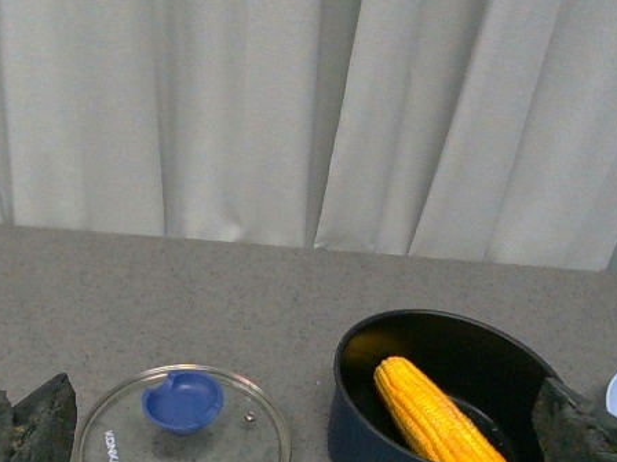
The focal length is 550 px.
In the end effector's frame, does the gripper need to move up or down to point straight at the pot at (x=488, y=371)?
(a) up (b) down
b
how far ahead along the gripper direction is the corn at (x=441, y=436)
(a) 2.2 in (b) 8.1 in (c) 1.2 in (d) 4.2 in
b
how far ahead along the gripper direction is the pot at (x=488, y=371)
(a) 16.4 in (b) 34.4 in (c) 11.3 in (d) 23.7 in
c
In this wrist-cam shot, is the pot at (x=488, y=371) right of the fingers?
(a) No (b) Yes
b
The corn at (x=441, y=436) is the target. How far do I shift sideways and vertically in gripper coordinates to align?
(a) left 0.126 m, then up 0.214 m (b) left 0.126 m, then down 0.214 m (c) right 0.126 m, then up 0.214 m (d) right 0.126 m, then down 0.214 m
d
